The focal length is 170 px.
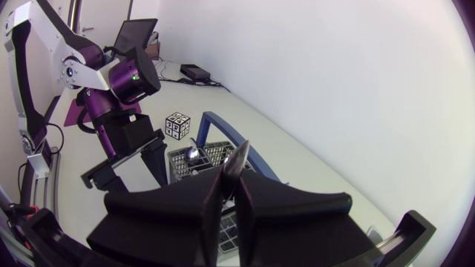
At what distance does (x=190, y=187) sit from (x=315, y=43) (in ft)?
2.35

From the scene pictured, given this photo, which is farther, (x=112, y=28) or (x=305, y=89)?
(x=112, y=28)

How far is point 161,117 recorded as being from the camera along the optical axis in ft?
2.03

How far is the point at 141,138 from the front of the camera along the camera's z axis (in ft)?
0.65

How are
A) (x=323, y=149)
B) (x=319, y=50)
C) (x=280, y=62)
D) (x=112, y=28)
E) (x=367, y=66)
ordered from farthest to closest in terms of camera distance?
(x=112, y=28), (x=280, y=62), (x=323, y=149), (x=319, y=50), (x=367, y=66)

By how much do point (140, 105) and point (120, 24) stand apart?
6.491 ft

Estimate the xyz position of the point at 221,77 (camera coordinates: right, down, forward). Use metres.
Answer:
(-0.064, -0.309, 1.066)

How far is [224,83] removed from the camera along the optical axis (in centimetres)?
104.4

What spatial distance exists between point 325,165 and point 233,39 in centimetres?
83.2

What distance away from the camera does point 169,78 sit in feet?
3.23

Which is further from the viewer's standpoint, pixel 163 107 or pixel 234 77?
pixel 234 77

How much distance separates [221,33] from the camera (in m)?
0.99

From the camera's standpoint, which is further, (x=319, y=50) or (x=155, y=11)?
(x=155, y=11)

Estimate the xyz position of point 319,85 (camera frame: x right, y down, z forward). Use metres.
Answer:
(0.357, -0.161, 0.600)

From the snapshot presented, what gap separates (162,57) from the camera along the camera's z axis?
1.87 meters

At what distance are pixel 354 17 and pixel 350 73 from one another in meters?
0.23

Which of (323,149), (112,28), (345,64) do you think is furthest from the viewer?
(112,28)

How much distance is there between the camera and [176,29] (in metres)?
1.48

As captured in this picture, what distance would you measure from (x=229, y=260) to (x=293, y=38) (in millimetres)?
801

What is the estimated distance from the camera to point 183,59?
4.713 ft

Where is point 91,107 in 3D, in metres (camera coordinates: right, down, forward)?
(-0.191, -0.025, 0.173)

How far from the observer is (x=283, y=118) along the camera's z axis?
76.3cm

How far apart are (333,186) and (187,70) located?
107.0 cm
